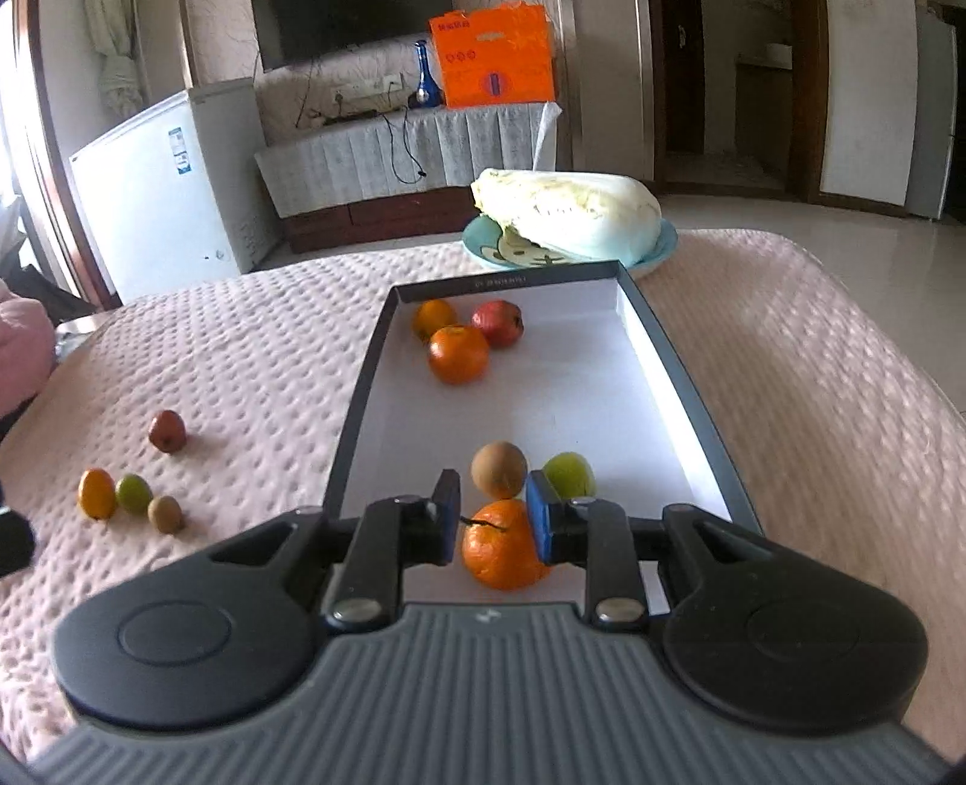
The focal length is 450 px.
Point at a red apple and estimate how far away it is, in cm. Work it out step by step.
Pixel: (498, 317)
Edge pixels: (484, 303), (516, 341)
Span in pixels = sqrt((516 - 484)^2 + (341 - 303)^2) = 50 px
True span ≈ 3.4 cm
Distance from the camera = focal length * true span / span in pixels = 450 * 3.4 / 50 = 30.6 cm
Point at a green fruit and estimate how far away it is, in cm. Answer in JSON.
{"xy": [132, 491], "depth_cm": 21.9}
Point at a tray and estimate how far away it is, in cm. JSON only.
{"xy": [595, 380], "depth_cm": 28.4}
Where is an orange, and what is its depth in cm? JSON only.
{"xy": [501, 560], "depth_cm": 16.5}
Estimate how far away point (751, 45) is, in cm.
221.3
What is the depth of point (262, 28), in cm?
142.8
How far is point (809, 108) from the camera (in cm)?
164.9
